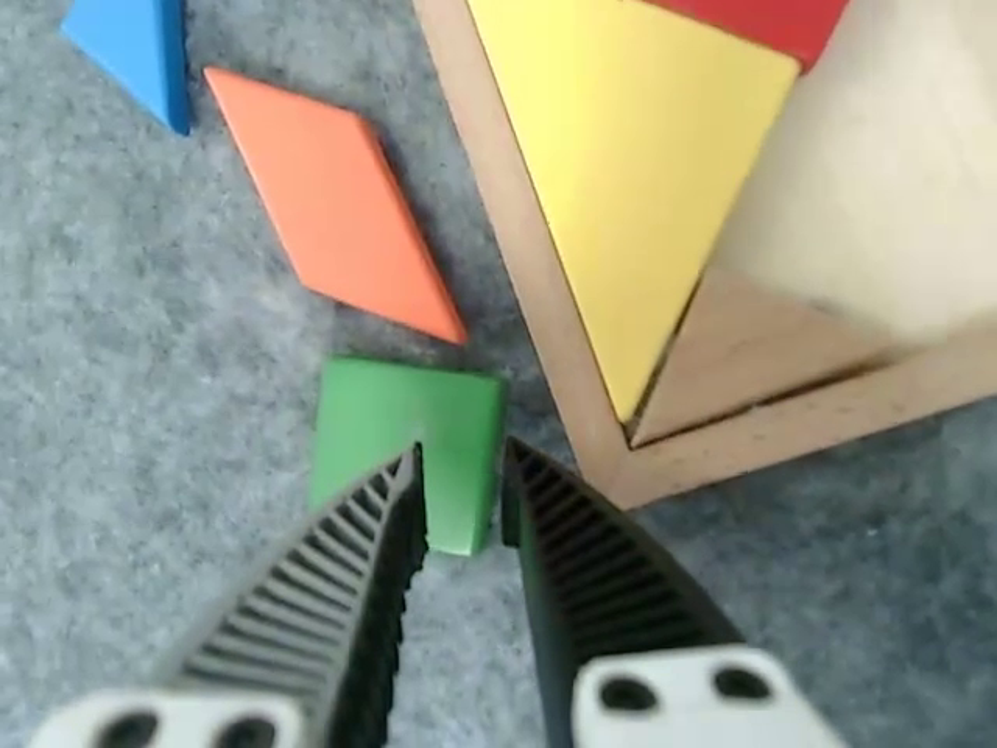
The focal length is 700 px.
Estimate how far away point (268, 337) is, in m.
0.151
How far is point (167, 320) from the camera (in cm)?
15.5
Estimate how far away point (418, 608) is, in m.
0.148
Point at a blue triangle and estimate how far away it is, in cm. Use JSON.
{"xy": [133, 38], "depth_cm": 14.3}
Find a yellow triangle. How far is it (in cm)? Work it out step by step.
Location: (642, 109)
Edges: (545, 211), (766, 131)
Span in pixels = √((766 − 545)² + (211 − 131)²) = 235 px
Physical span ≈ 4.0 cm
Depth = focal length × physical span / span in pixels = 700 × 4.0 / 235 = 11.9 cm
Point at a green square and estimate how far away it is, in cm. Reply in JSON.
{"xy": [379, 405], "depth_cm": 13.6}
